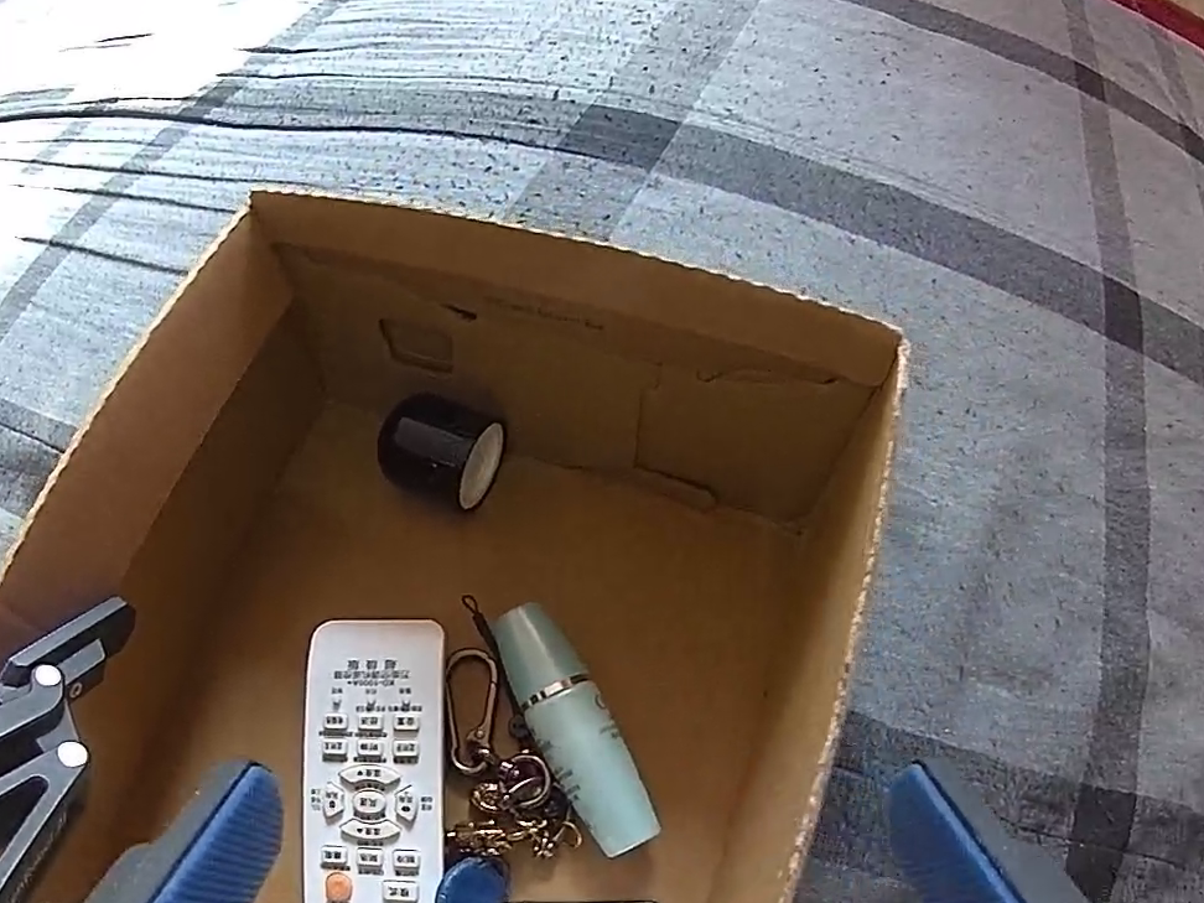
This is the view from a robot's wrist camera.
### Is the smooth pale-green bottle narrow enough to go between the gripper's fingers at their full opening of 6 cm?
yep

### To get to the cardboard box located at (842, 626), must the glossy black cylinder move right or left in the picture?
right

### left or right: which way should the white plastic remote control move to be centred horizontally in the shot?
right

